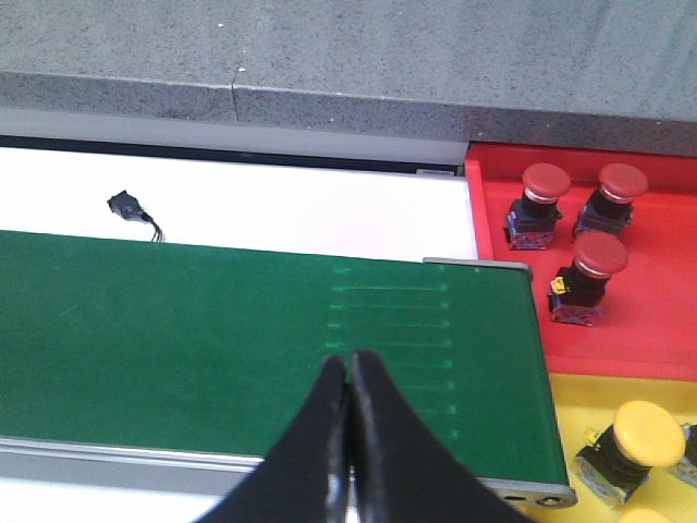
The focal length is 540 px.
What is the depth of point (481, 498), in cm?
6.4
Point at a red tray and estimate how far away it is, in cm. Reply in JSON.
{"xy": [645, 337], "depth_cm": 43.0}
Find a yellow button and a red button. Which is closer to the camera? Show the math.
Yellow button: pixel (649, 436), depth ≈ 30.1 cm
Red button: pixel (601, 253), depth ≈ 38.8 cm
Comparison: 30.1 < 38.8
Closer: yellow button
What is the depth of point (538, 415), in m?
0.317
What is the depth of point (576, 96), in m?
0.488
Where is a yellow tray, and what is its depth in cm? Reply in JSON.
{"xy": [586, 400], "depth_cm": 38.6}
